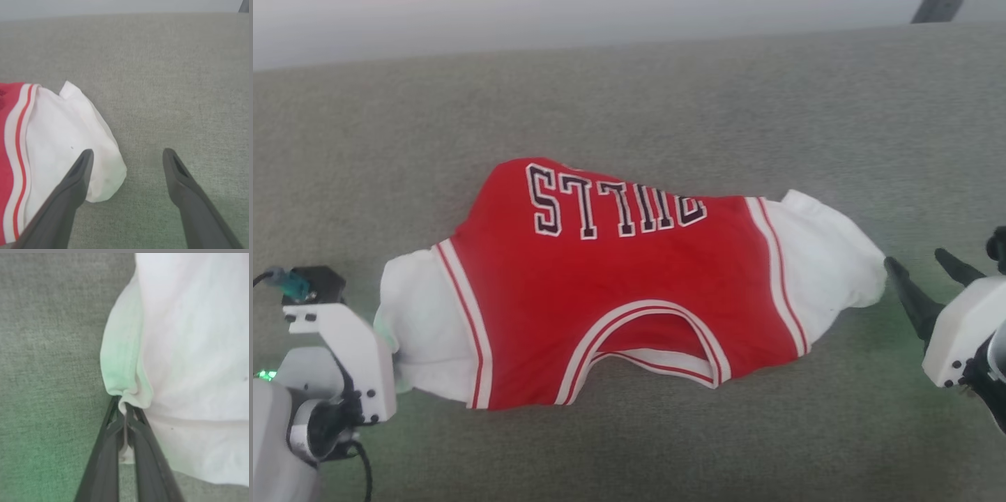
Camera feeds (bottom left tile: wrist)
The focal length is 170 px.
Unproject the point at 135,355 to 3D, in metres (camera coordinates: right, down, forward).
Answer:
(0.005, -0.011, 0.089)

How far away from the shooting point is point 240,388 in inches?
4.04

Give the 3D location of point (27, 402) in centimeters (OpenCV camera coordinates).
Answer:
(-5.3, 1.4, 9.3)

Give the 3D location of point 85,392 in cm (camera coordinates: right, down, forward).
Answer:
(-2.2, 0.8, 9.4)

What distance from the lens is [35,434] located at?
0.095 meters

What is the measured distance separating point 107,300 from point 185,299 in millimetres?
43

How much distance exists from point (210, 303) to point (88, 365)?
79 mm

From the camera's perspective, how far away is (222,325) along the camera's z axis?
0.332 feet

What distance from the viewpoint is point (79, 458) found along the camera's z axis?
100 mm

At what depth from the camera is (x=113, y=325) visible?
90 mm

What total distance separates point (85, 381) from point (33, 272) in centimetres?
6.3

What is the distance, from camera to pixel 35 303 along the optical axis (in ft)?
0.286

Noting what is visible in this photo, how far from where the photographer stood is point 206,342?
0.331ft

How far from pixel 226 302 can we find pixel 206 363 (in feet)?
0.124

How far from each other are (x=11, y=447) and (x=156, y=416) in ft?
0.276

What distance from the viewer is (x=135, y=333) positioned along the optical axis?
0.087m

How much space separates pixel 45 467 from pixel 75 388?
1.99 inches

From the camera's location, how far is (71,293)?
88 mm
